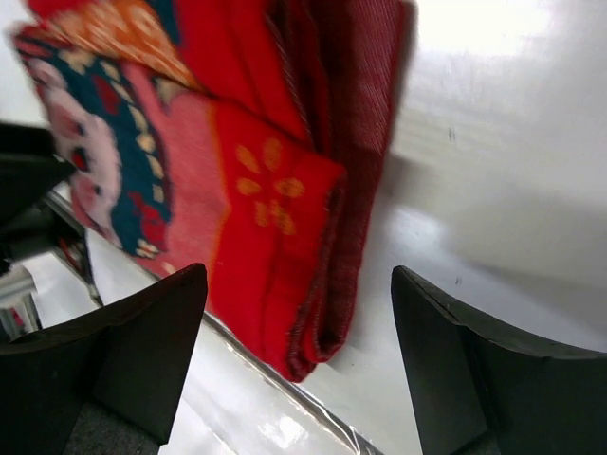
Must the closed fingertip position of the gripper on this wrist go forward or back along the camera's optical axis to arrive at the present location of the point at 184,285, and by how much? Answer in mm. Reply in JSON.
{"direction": "back", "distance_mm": 25}

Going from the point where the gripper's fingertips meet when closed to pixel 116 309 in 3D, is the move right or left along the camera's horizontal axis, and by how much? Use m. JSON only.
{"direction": "left", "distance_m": 0.045}

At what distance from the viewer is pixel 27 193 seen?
0.830ft

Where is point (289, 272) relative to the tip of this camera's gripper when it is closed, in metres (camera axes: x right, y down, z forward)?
(-0.004, 0.002, 0.017)

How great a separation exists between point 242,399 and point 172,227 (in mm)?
171

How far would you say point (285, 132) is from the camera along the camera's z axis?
0.14 m

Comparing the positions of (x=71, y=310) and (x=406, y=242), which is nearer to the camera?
(x=406, y=242)

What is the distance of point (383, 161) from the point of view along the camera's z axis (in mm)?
163

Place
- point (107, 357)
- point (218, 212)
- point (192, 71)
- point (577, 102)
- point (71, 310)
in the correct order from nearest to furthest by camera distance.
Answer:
1. point (107, 357)
2. point (577, 102)
3. point (192, 71)
4. point (218, 212)
5. point (71, 310)

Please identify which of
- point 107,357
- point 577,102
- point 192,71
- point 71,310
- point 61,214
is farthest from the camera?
point 71,310

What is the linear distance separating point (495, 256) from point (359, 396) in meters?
0.13

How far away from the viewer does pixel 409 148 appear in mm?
153

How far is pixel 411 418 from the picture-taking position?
0.660 feet

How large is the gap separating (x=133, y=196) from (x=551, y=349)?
0.26m

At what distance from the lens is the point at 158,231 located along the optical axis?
24.8 cm

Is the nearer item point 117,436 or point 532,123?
point 117,436

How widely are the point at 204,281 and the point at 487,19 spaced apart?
0.452ft

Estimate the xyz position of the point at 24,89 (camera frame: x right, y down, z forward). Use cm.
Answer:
(-34.6, -16.3, 44.2)

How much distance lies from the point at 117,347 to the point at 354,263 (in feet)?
0.40

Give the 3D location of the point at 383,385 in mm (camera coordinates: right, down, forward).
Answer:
(40, 90, 207)

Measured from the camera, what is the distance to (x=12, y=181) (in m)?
0.25

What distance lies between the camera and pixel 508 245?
14.0 cm

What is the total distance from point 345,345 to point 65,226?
42.9cm

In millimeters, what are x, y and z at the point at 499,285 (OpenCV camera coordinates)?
(74, 24, 147)

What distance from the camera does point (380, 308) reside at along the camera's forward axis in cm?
19.0

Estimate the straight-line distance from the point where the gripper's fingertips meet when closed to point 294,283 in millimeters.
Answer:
20
